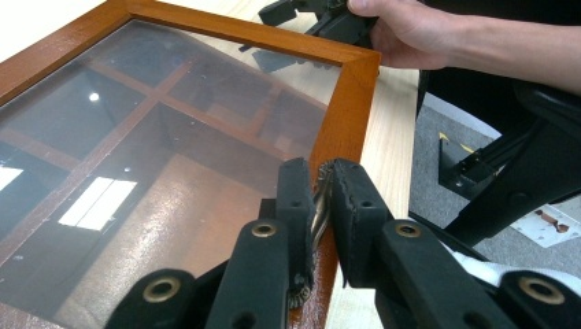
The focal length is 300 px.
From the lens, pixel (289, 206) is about eight centimetres away.
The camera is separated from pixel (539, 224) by one hundred thirty-one centimetres.
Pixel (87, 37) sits twenty-one centimetres from the camera.
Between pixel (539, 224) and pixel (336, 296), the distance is one hundred fifty-five centimetres.
